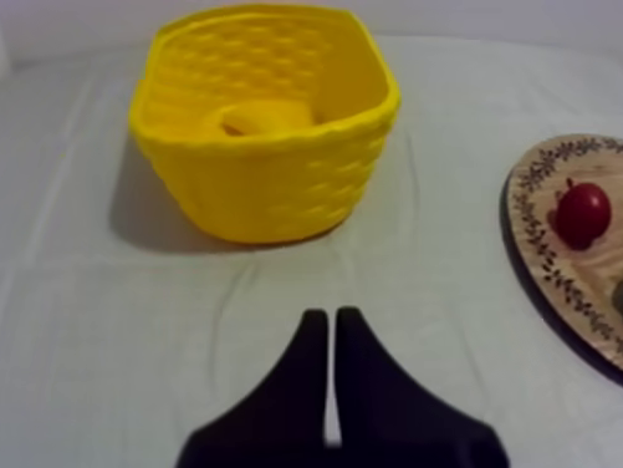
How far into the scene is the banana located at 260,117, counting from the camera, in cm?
49.7cm.
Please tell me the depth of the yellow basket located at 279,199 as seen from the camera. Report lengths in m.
0.336m.
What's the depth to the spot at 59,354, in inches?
12.2in.
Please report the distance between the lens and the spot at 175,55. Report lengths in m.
0.438m.
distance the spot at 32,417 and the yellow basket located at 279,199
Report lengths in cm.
23.5cm.
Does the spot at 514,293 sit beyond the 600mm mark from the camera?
No.
